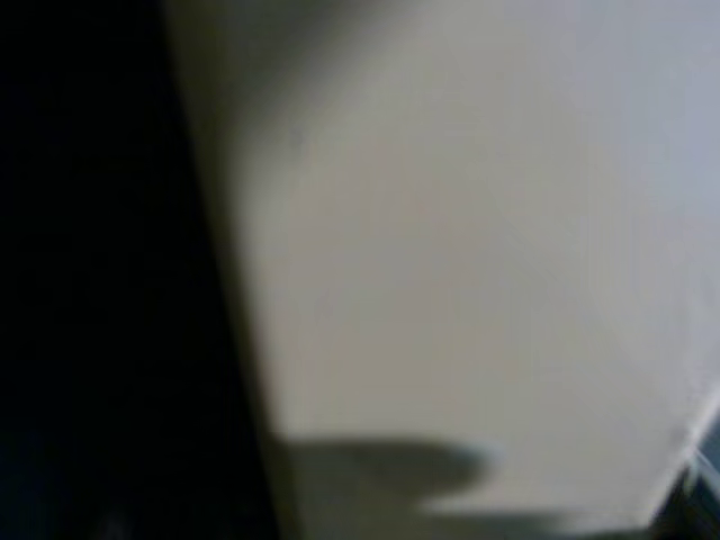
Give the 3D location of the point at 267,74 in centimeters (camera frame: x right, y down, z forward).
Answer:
(-1.9, -3.9, 9.2)

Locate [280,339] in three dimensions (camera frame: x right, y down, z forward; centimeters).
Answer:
(-1.8, 1.6, 10.1)

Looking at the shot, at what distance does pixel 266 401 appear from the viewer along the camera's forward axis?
10.4cm

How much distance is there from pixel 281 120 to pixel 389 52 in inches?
1.33

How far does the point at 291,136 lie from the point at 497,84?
0.168ft

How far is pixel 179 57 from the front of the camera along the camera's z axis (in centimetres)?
8.0

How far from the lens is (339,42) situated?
0.302 ft

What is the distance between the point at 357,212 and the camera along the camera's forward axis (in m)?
0.08

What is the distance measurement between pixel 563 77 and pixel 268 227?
66mm

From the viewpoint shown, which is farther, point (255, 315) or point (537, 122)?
point (255, 315)

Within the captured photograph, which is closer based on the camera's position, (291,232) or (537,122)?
(537,122)

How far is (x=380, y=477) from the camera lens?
0.258 feet

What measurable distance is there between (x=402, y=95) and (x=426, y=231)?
0.090 ft

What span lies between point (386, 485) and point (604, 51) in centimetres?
7.7

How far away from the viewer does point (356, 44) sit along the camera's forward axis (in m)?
0.09

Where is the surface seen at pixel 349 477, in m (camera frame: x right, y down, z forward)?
(-0.002, 0.038, 0.082)

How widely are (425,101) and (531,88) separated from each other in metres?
0.02

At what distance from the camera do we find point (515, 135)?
0.07 metres

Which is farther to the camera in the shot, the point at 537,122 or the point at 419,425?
the point at 419,425

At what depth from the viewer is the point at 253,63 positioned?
0.298 feet

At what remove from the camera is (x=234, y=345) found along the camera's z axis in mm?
115
